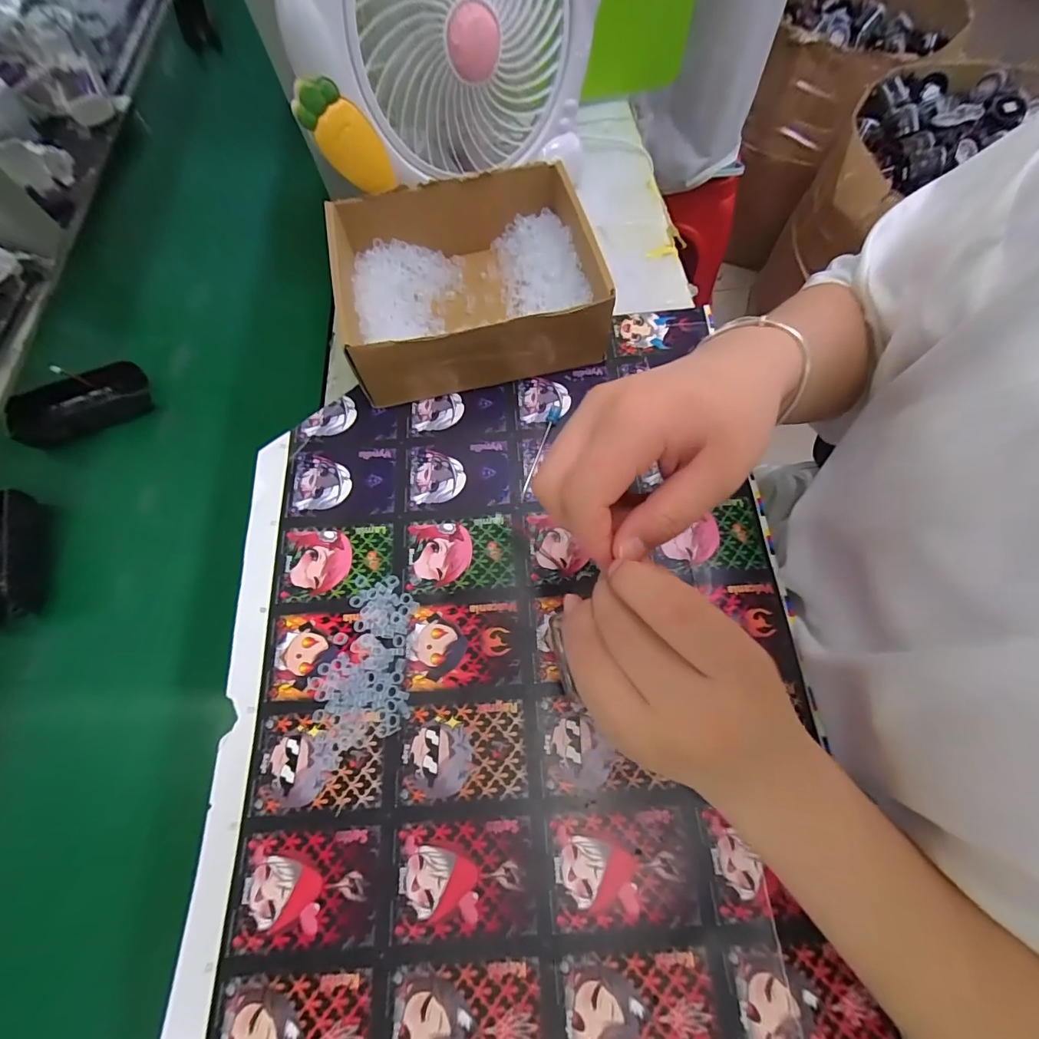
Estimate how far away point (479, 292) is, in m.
0.355
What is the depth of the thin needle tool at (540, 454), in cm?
37.0
